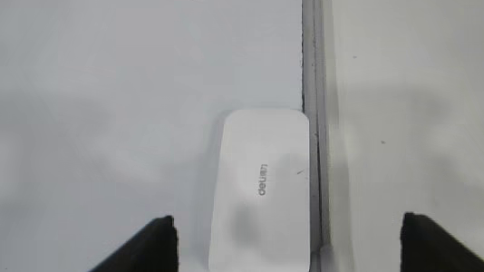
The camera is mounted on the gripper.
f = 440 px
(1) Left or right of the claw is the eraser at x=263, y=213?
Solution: Left.
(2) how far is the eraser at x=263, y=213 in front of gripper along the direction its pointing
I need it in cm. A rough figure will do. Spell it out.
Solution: Thirteen centimetres.
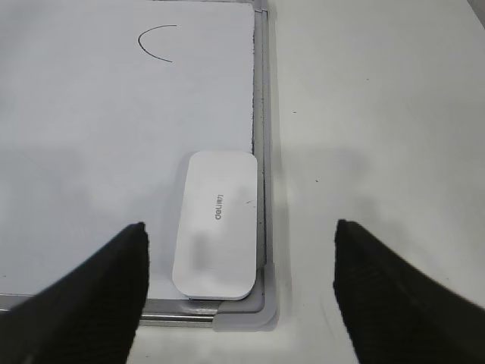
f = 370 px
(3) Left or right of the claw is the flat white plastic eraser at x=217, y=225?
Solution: Left.
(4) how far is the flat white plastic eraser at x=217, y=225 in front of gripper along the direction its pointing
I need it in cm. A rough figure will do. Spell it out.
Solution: Fourteen centimetres.
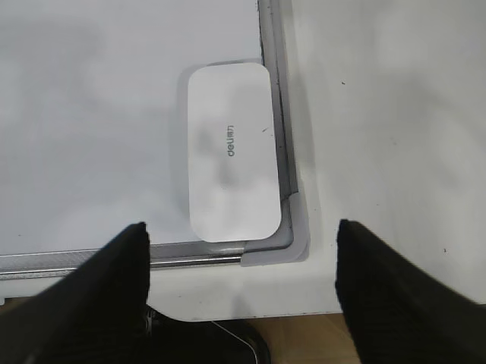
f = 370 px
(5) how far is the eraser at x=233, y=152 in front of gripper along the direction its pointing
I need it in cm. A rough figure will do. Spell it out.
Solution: Thirteen centimetres.
